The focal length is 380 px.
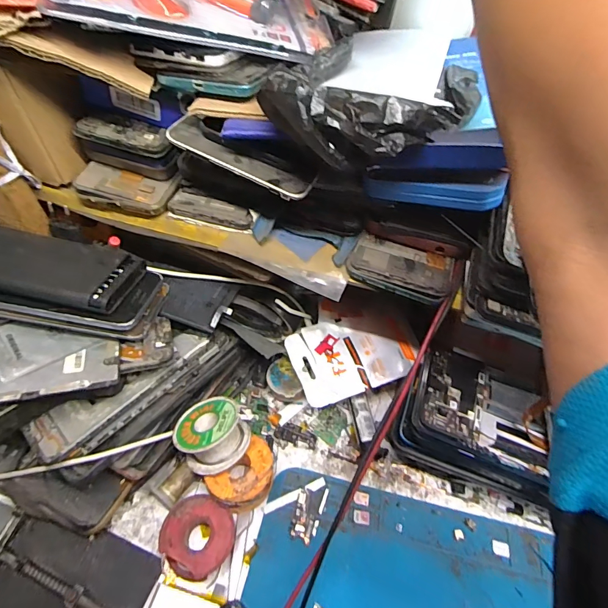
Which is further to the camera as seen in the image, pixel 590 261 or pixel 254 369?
pixel 254 369

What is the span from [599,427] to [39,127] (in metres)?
0.367

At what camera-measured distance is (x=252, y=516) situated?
1.002 feet

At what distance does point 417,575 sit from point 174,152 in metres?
0.373

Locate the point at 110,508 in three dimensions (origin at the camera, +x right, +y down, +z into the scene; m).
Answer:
(-0.148, 0.156, 0.291)

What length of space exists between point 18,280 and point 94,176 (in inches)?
3.91

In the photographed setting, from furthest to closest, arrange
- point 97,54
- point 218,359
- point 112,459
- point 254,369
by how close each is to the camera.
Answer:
point 254,369 → point 218,359 → point 112,459 → point 97,54

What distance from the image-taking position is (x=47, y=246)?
0.301 metres

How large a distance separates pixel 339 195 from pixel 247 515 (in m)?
0.263

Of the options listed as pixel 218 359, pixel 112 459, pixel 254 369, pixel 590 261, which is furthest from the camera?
pixel 254 369

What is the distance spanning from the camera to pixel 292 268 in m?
0.282

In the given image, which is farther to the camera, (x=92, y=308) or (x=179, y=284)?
(x=179, y=284)

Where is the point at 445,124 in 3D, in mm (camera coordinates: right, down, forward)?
(78, -99, 209)

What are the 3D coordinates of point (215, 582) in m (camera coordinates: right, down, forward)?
(-0.065, 0.203, 0.278)

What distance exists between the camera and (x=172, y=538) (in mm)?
275

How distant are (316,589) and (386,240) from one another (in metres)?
0.265

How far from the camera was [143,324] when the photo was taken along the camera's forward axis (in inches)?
11.89

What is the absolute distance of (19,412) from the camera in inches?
11.48

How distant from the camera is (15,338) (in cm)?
28.6

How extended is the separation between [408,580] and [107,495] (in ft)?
0.782

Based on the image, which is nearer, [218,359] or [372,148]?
[372,148]

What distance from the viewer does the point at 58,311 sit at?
28.4 centimetres

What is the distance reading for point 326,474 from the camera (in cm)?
33.1
